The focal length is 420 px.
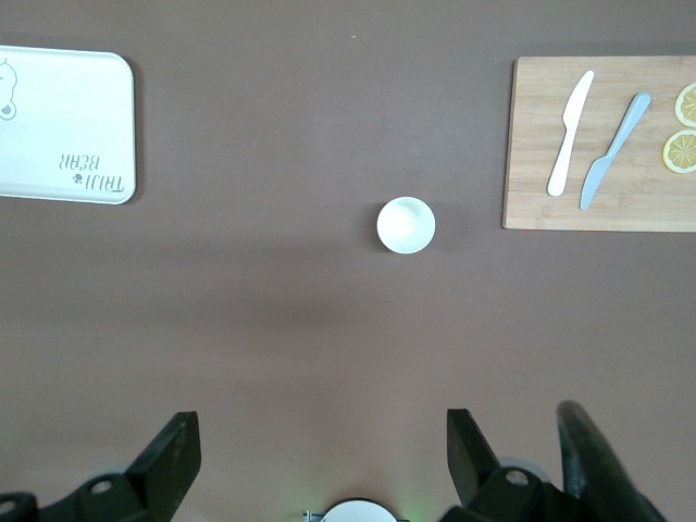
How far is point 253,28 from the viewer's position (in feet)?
1.977

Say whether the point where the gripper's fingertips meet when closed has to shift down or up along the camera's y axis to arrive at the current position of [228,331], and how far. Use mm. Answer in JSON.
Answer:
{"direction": "down", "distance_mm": 53}

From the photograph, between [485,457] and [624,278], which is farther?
[624,278]

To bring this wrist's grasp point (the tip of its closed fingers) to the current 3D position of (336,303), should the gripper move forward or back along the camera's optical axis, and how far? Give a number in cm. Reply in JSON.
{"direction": "forward", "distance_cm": 50.8}

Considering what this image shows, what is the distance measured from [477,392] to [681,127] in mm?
486

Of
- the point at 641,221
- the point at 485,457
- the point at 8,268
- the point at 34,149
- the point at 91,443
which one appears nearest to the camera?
the point at 485,457

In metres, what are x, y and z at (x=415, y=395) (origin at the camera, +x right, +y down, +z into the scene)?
(0.108, 0.219, 0.693)

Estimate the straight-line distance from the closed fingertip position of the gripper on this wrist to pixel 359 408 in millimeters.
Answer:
570

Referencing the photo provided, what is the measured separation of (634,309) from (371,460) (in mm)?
491

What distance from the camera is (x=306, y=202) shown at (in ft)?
2.114

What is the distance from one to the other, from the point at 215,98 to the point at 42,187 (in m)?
0.314

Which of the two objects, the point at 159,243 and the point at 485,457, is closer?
the point at 485,457

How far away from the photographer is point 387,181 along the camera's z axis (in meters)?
0.632

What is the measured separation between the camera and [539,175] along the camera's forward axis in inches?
23.75

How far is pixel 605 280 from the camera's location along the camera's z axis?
64.0 centimetres

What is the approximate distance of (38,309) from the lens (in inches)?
27.64

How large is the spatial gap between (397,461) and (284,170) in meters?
0.520

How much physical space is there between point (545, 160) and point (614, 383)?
0.377 metres

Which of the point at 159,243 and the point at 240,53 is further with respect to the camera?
the point at 159,243

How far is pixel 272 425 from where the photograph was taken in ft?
2.354

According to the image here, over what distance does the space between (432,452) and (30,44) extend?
2.949ft

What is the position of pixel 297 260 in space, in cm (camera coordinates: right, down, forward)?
(-8.3, -0.4, 66.2)

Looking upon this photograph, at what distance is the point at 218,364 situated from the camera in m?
0.702

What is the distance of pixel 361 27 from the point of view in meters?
0.594

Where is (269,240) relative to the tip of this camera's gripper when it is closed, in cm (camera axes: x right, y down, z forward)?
(-11.6, -9.4, 49.5)

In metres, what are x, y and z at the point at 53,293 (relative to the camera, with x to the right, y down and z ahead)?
(-0.494, 0.051, 0.695)

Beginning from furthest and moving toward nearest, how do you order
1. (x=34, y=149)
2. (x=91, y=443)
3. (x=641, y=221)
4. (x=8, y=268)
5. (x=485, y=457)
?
(x=91, y=443), (x=8, y=268), (x=34, y=149), (x=641, y=221), (x=485, y=457)
